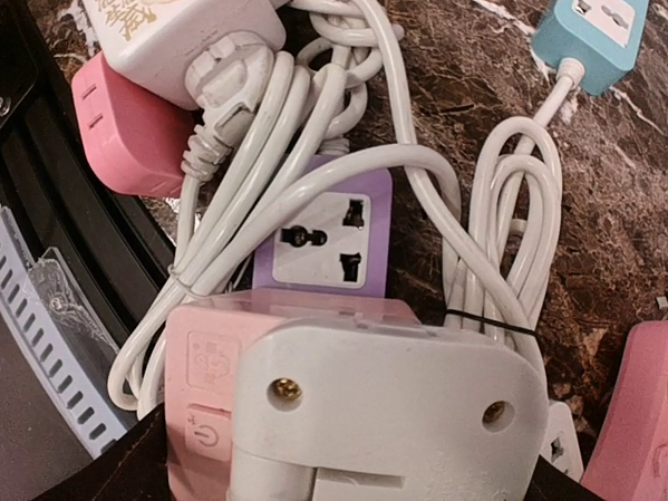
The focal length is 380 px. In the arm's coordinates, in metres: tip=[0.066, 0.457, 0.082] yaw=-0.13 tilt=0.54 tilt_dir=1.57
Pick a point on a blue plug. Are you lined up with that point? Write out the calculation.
Blue plug: at (592, 23)
Spot straight below the gripper: (334, 365)
Error right in the image ≈ 0.126 m
Error up in the image ≈ 0.153 m
Image right, in the arm's axes = (cos(yaw), sin(yaw)) = (cos(-0.13), sin(-0.13)) = (0.992, -0.130)
Image up, in the arm's axes = (-sin(yaw), cos(yaw)) = (0.130, 0.992)
Move = error right × image right + error up × image up = 0.126 × (0.992, -0.130) + 0.153 × (0.130, 0.992) = (0.145, 0.135) m
Target = tip + move = (0.066, 0.457) + (0.145, 0.135) = (0.211, 0.592) m
Length of the move = √(0.145² + 0.135²) = 0.198 m
Lined up (within 0.02 m)? 0.198 ≥ 0.02, so no
